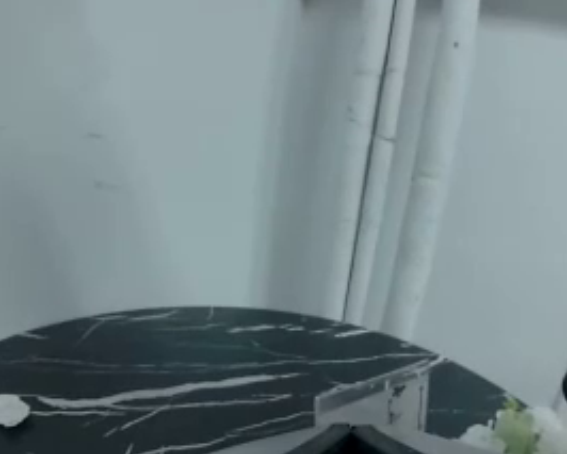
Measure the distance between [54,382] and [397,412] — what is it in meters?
0.378

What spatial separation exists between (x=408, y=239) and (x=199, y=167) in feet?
1.579

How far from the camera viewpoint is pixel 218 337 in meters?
0.469

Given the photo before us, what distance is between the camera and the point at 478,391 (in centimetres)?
35.3

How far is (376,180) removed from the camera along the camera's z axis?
2.306 ft

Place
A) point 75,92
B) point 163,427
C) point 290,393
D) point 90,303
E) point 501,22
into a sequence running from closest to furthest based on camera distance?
point 163,427 < point 290,393 < point 75,92 < point 90,303 < point 501,22

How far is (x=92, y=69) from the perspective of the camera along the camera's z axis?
0.462 m

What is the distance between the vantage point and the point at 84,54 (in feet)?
1.457

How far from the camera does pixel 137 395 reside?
0.322 m

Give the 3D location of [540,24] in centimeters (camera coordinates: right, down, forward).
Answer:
(67.9, -59.9, 66.5)

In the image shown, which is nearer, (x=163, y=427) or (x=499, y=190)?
(x=163, y=427)

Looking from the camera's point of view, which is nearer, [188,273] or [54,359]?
[54,359]

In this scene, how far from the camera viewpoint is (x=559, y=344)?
27.61 inches

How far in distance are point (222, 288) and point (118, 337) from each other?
40.4 cm

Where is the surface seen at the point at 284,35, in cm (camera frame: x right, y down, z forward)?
(-1.0, -56.2, 89.5)

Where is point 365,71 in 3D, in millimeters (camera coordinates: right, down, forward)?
(174, -354, 683)

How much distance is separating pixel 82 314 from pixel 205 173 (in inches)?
15.07

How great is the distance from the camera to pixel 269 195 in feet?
3.181

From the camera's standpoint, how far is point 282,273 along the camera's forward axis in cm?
101.0

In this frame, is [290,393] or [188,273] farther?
[188,273]

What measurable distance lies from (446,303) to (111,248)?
849 mm

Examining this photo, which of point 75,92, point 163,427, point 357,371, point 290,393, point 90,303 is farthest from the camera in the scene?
point 90,303

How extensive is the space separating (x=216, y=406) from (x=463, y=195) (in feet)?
2.623
